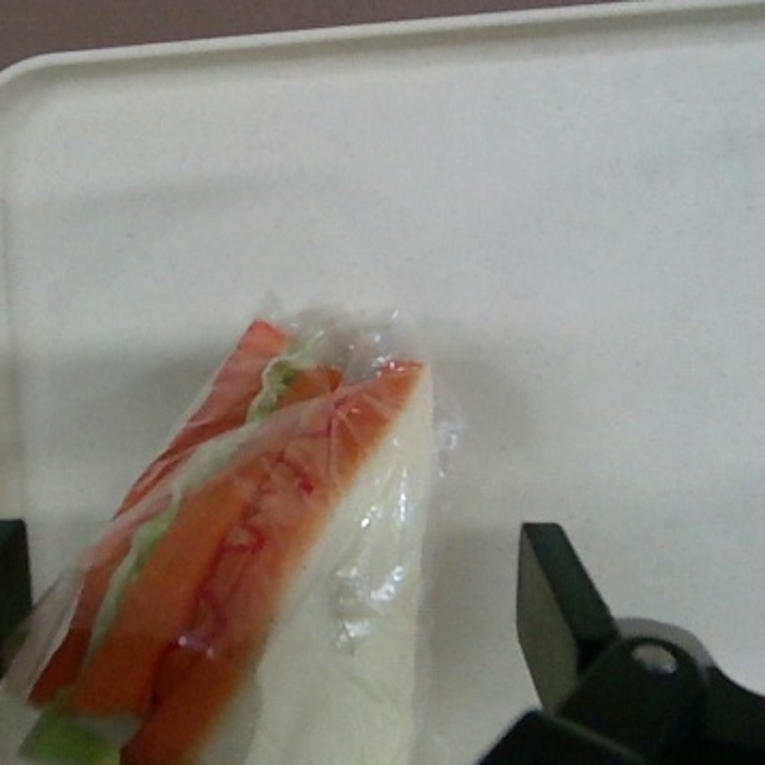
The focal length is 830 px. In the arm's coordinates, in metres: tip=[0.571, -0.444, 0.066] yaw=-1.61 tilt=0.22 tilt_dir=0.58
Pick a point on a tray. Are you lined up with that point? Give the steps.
Tray: at (695, 241)
Spot straight below the gripper: (280, 534)
Gap right in the image ~ 0.097 m
Gap up in the image ~ 0.059 m
Image right, in the arm's axes = (cos(yaw), sin(yaw)) = (cos(-1.61), sin(-1.61)) = (-0.039, -0.999)
Image up, in the arm's axes = (-sin(yaw), cos(yaw)) = (0.999, -0.039)
Move = gap right * image right + gap up * image up = 0.097 * (-0.039, -0.999) + 0.059 * (0.999, -0.039) = (0.055, -0.099) m
Goal = tip + move = (0.571, -0.444) + (0.055, -0.099) = (0.626, -0.543) m
Distance to move = sqrt(0.055**2 + (-0.099)**2) = 0.113 m
Lined up (within 0.02 m)? 0.113 >= 0.02, so no
